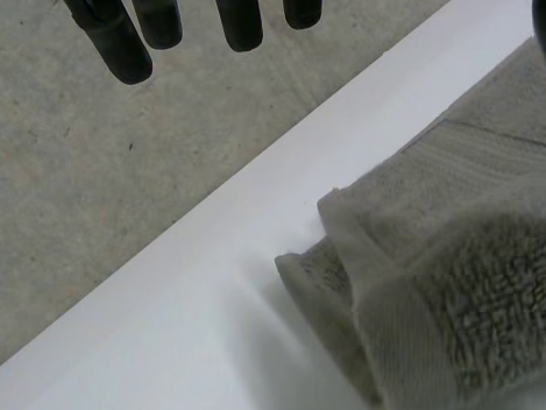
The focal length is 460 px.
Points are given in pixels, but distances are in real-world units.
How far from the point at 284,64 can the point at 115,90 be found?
0.658 ft

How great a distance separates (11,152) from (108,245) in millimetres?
139

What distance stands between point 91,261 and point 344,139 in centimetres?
31.5

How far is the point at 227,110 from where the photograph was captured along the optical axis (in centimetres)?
55.1

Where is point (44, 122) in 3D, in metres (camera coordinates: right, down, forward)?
(-0.238, -0.087, 0.493)

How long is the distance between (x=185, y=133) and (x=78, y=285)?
0.21m

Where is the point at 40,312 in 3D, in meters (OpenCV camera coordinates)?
(-0.254, 0.118, 0.525)

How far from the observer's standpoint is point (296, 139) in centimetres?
52.6

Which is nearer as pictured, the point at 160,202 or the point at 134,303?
the point at 134,303

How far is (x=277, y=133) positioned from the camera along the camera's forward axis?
57.6 centimetres

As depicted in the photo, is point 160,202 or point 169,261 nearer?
point 169,261

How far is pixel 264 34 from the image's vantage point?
55.0 centimetres

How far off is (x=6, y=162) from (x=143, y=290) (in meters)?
0.21

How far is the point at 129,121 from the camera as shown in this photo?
1.703ft

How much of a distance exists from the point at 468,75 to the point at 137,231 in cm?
39.1

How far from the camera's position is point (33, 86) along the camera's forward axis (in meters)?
0.48

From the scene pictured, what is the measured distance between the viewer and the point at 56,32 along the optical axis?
0.48m

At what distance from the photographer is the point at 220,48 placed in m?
0.54

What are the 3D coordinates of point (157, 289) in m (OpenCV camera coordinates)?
(-0.098, 0.072, 0.402)

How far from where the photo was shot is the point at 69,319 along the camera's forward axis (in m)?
0.50

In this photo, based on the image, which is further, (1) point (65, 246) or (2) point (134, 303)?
(1) point (65, 246)
